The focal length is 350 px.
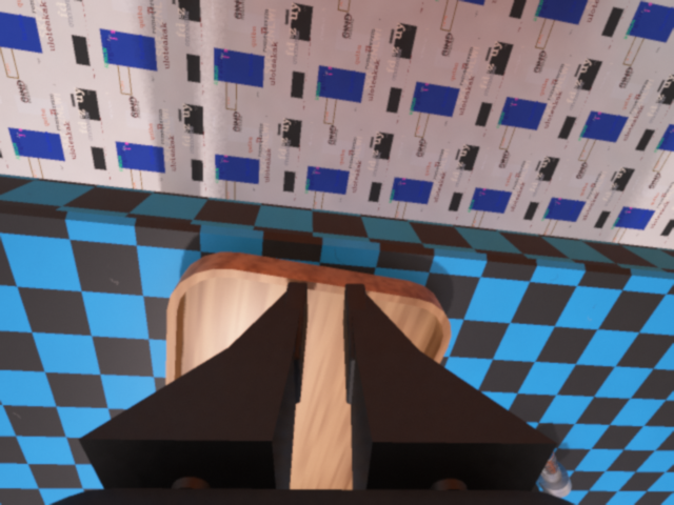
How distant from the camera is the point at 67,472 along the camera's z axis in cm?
16.8

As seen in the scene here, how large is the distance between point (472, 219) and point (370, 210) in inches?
11.15

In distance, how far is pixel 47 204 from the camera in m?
0.112

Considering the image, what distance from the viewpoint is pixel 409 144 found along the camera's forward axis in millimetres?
847

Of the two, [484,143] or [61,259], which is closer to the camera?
[61,259]

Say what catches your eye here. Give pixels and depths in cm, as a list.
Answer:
- bolt [555,479]: 18.0 cm

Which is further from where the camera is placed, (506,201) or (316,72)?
(506,201)

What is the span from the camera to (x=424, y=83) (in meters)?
0.785

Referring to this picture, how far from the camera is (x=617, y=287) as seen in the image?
0.456 ft

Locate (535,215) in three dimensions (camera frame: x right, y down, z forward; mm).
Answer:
(543, -102, 963)

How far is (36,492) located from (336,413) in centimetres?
15.6

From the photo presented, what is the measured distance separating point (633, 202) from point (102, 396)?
4.077ft

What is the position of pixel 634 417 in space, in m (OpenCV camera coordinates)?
(0.153, 0.085, 0.181)

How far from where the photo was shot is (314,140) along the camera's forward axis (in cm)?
82.6

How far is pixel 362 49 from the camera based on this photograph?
745mm

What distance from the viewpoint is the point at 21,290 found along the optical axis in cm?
12.0

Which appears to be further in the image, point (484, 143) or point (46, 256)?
point (484, 143)

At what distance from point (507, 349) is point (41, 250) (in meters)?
0.178
